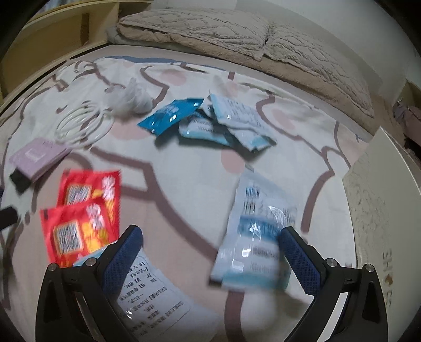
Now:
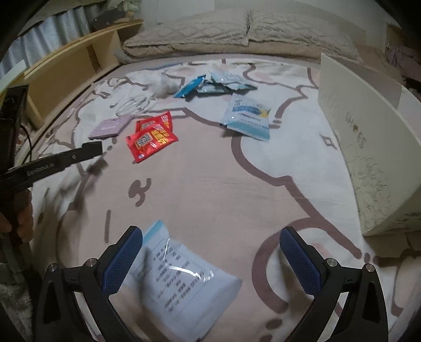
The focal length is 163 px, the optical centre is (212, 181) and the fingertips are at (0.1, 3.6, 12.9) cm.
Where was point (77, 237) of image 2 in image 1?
out of view
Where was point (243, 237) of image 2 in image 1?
out of view
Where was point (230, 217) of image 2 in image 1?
out of view
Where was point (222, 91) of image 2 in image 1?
[224, 142]
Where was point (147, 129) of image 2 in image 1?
[76, 208]
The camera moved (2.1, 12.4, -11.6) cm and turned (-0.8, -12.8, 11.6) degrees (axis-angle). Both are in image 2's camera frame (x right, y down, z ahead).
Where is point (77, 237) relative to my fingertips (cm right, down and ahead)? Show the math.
Same point in image 1: out of view, so can't triangulate
Depth by eye ≈ 14.0 cm
Right of the camera ≈ -16.6 cm
Down from the camera ≈ 6.9 cm
From the fingertips = (right, down, depth) − fingertips = (-16.6, 6.9, 14.0) − (0.1, 3.6, 12.9) = (-16.7, 3.3, 1.1) cm
Between the fingers? no
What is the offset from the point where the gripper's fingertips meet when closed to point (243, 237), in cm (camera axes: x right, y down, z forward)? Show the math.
Same point in image 1: out of view, so can't triangulate
Depth by eye ≈ 13.2 cm
Right of the camera ≈ 2.6 cm
Down from the camera ≈ 4.7 cm
From the fingertips = (right, down, depth) − fingertips = (2.6, 4.7, 13.2) − (0.1, 3.6, 12.9) = (2.5, 1.1, 0.3) cm
Between the fingers? maybe
